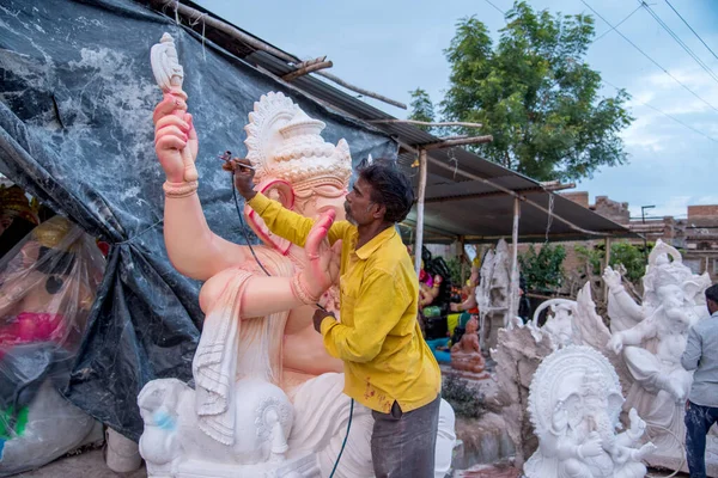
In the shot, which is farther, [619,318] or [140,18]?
[619,318]

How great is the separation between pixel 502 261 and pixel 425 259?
135 cm

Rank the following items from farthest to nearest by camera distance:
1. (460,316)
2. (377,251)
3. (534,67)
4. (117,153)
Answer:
(534,67) > (460,316) > (117,153) > (377,251)

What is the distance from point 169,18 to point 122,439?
2.39m

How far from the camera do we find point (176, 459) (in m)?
1.88

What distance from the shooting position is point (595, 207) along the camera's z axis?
572 inches

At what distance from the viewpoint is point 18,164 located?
2328mm

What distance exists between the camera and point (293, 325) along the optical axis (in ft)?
7.24

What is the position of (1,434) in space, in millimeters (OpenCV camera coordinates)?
(-1821, 997, 2734)

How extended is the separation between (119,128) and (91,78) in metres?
0.27

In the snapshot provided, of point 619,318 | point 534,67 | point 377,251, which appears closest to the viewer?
point 377,251

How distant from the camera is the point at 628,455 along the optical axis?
2979 millimetres

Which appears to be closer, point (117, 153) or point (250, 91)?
point (117, 153)

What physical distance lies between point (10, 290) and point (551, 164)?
34.5 feet

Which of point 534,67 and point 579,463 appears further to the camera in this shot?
point 534,67

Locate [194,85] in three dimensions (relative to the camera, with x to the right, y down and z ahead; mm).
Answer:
(-996, -930, 3246)

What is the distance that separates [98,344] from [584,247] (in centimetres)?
1378

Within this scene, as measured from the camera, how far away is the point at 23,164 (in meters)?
2.31

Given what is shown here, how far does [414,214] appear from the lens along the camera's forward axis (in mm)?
9383

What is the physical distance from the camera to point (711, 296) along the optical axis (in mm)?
3482

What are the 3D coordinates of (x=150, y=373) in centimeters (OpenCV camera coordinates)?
(-111, 72, 286)

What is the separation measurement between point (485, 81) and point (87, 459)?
9965mm

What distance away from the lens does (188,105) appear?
3.18 metres
